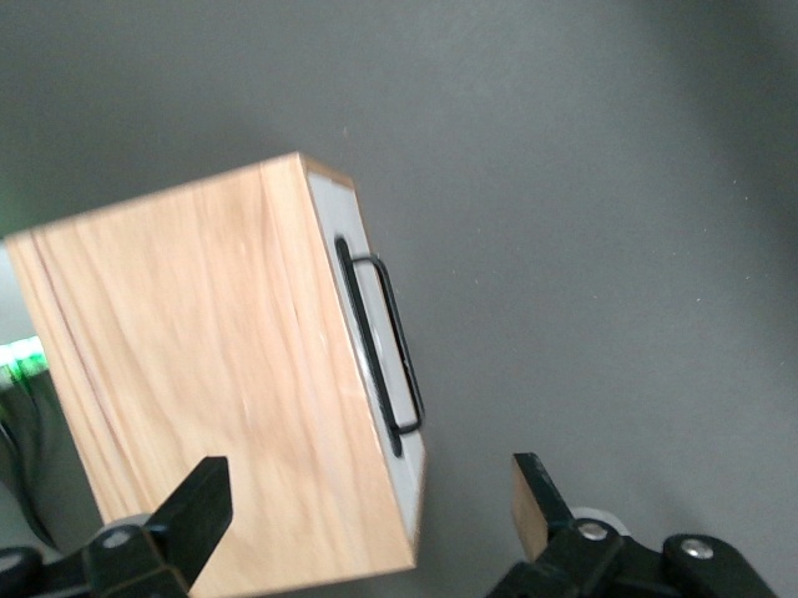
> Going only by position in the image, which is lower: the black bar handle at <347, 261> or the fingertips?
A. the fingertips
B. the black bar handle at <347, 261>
A
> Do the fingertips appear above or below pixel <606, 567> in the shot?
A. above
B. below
A
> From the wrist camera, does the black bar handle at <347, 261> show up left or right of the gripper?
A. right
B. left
B
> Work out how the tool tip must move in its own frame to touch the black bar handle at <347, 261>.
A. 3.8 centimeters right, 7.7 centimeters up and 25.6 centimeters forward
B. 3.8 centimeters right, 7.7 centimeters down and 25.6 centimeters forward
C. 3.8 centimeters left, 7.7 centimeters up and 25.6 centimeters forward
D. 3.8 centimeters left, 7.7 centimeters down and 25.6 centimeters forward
C
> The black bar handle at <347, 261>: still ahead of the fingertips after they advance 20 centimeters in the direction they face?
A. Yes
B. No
A
